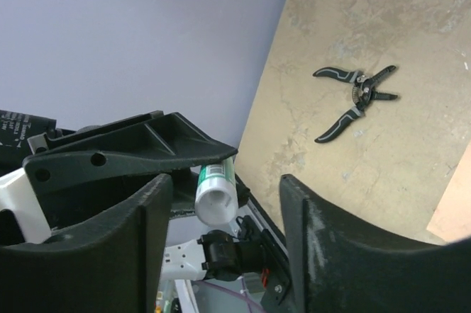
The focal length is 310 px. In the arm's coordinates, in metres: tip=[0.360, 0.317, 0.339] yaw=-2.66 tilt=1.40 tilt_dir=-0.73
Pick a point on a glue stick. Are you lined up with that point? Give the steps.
Glue stick: at (215, 203)
Where the gripper would land if lowered vertically: (225, 201)
Error right in the image ≈ 0.002 m
Error up in the image ≈ -0.002 m
Image right, in the arm's axes = (cos(yaw), sin(yaw)) = (cos(-2.66), sin(-2.66)) = (-0.886, -0.463)
Image up, in the arm's axes = (-sin(yaw), cos(yaw)) = (0.463, -0.886)
Move = error right × image right + error up × image up = 0.002 × (-0.886, -0.463) + (-0.002) × (0.463, -0.886) = (-0.003, 0.001) m
Goal = tip + move = (0.360, 0.317) + (-0.003, 0.001) = (0.357, 0.318) m
Length of the move = √((-0.003)² + 0.001²) = 0.003 m
Lined up (within 0.02 m)? 0.003 < 0.02, so yes
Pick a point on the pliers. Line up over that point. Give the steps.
Pliers: at (364, 93)
Where the gripper would land if lowered vertically: (225, 201)
Error right in the image ≈ -0.130 m (as if seen from straight overhead; perspective puts the point's pixel right of the landing spot)
Error up in the image ≈ 0.209 m
Image right, in the arm's axes = (cos(yaw), sin(yaw)) = (cos(-2.66), sin(-2.66)) = (-0.886, -0.463)
Image up, in the arm's axes = (-sin(yaw), cos(yaw)) = (0.463, -0.886)
Move = error right × image right + error up × image up = -0.130 × (-0.886, -0.463) + 0.209 × (0.463, -0.886) = (0.212, -0.125) m
Goal = tip + move = (0.360, 0.317) + (0.212, -0.125) = (0.572, 0.192) m
Length of the move = √(0.212² + (-0.125)²) = 0.246 m
Lined up already (within 0.02 m)? 0.246 ≥ 0.02, so no
